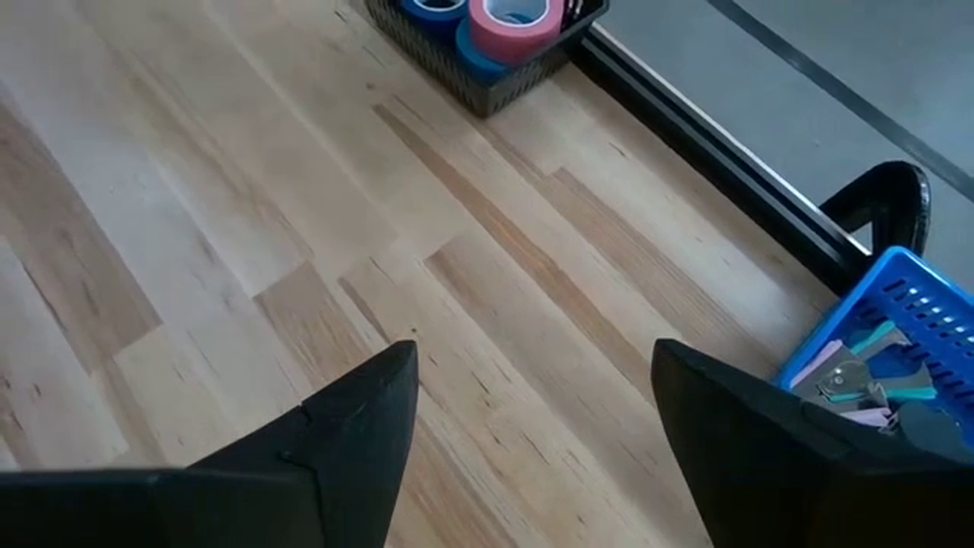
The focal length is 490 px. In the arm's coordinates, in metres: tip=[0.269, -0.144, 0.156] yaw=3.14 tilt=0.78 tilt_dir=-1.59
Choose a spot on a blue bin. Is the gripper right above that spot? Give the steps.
Blue bin: at (904, 294)
Where the gripper would land: (510, 438)
Offset right in the image ≈ 0.213 m
Offset up in the image ≈ 0.070 m
Image right, in the arm's axes = (cos(yaw), sin(yaw)) = (cos(3.14), sin(3.14)) = (-1.000, 0.002)
Image up, in the arm's axes = (-sin(yaw), cos(yaw)) = (-0.002, -1.000)
Move = offset right · image right + offset up · image up = 0.213 · (-1.000, 0.002) + 0.070 · (-0.002, -1.000) = (-0.213, -0.070) m
Target = tip + move = (0.269, -0.144) + (-0.213, -0.070) = (0.056, -0.214) m
Distance to move = √((-0.213)² + (-0.070)²) = 0.224 m
Lined up (within 0.02 m)? 0.224 ≥ 0.02, so no
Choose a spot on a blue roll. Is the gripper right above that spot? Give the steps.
Blue roll: at (484, 67)
Where the gripper would land: (510, 438)
Offset right in the image ≈ -0.015 m
Offset up in the image ≈ 0.229 m
Image right, in the arm's axes = (cos(yaw), sin(yaw)) = (cos(3.14), sin(3.14)) = (-1.000, 0.002)
Image up, in the arm's axes = (-sin(yaw), cos(yaw)) = (-0.002, -1.000)
Move = offset right · image right + offset up · image up = -0.015 · (-1.000, 0.002) + 0.229 · (-0.002, -1.000) = (0.015, -0.229) m
Target = tip + move = (0.269, -0.144) + (0.015, -0.229) = (0.284, -0.373) m
Distance to move = √(0.015² + (-0.229)²) = 0.229 m
Lined up (within 0.02 m)? 0.229 ≥ 0.02, so no
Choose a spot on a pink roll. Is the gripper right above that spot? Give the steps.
Pink roll: at (515, 25)
Where the gripper would land: (510, 438)
Offset right in the image ≈ 0.004 m
Offset up in the image ≈ 0.240 m
Image right, in the arm's axes = (cos(yaw), sin(yaw)) = (cos(3.14), sin(3.14)) = (-1.000, 0.002)
Image up, in the arm's axes = (-sin(yaw), cos(yaw)) = (-0.002, -1.000)
Move = offset right · image right + offset up · image up = 0.004 · (-1.000, 0.002) + 0.240 · (-0.002, -1.000) = (-0.004, -0.240) m
Target = tip + move = (0.269, -0.144) + (-0.004, -0.240) = (0.265, -0.384) m
Distance to move = √((-0.004)² + (-0.240)²) = 0.240 m
Lined up (within 0.02 m)? 0.240 ≥ 0.02, so no
